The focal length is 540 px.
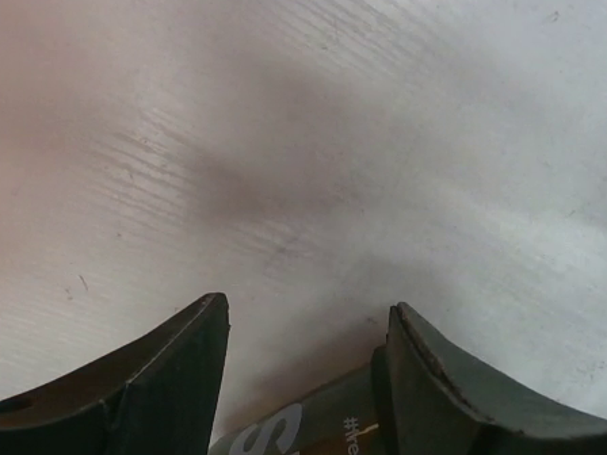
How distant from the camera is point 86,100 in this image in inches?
6.60

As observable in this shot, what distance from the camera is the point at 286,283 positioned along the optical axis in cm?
20.0

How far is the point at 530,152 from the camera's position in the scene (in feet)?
0.61

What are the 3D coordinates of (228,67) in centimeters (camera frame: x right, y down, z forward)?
(-2.3, -4.9, 16.7)

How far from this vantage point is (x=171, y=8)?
159 mm

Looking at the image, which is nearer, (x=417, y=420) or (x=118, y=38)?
(x=417, y=420)

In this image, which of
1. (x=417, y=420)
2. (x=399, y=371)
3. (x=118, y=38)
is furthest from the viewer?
(x=118, y=38)

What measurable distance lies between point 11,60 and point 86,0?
0.03 metres

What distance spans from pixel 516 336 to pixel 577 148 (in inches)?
3.22

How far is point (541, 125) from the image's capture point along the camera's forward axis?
182 mm

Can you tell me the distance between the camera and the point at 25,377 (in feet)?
0.68

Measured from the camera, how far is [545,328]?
0.22m

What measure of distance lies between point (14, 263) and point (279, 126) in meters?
0.10

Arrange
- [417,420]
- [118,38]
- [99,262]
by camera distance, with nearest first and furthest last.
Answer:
1. [417,420]
2. [118,38]
3. [99,262]

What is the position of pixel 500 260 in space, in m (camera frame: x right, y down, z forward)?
(0.077, 0.013, 0.203)

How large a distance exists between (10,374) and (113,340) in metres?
0.04

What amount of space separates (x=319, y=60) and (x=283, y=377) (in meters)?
0.12

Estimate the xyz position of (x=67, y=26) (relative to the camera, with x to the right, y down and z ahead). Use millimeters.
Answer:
(-69, -58, 159)

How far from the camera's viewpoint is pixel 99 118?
170 mm

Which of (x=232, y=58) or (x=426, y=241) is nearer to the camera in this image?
(x=232, y=58)

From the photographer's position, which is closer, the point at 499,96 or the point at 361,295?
the point at 499,96

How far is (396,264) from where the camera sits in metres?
0.20

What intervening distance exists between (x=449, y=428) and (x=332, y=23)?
12.8 cm
